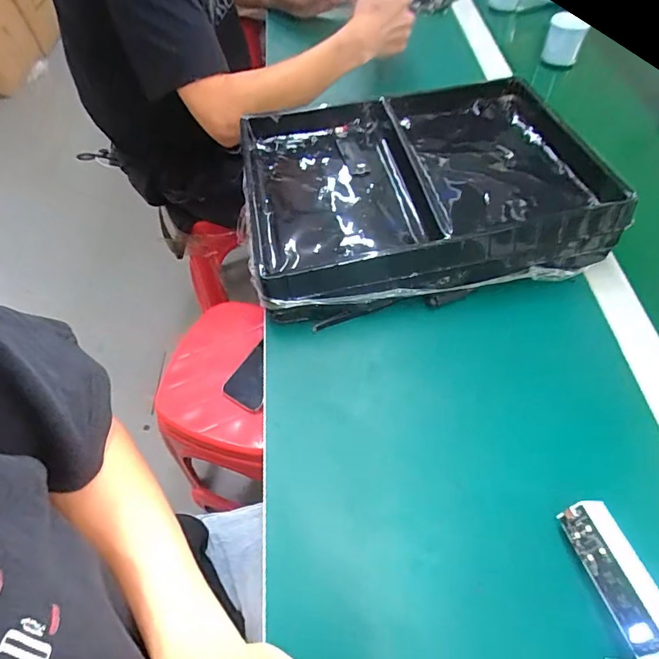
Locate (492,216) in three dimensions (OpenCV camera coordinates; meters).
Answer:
(0.177, -0.122, 0.500)

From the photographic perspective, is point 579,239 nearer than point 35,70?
Yes

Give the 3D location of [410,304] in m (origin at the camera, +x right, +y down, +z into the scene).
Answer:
(0.084, -0.026, 0.479)

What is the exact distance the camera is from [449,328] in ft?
1.526

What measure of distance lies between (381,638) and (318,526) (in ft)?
0.313

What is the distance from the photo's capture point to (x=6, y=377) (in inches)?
10.17

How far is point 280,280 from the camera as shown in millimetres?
435

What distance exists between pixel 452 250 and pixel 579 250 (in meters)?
0.143

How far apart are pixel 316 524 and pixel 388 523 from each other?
0.062 m

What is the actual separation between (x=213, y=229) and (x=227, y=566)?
698mm

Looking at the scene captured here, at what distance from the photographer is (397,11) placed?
0.661 m

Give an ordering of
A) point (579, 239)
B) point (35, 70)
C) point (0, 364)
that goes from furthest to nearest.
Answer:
point (35, 70)
point (579, 239)
point (0, 364)

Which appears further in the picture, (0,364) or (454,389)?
(454,389)

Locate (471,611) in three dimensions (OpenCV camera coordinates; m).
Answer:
(0.110, 0.218, 0.358)

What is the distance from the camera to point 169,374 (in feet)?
2.624

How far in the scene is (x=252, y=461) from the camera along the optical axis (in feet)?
2.400

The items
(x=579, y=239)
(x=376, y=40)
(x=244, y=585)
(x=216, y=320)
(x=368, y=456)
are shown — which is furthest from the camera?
(x=216, y=320)

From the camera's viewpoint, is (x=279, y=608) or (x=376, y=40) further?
(x=376, y=40)

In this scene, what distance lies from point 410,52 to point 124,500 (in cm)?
73.4

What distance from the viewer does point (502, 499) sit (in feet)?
1.263

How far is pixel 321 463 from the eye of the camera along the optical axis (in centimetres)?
42.1

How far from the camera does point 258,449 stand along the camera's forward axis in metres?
0.718

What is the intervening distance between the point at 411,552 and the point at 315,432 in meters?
0.129
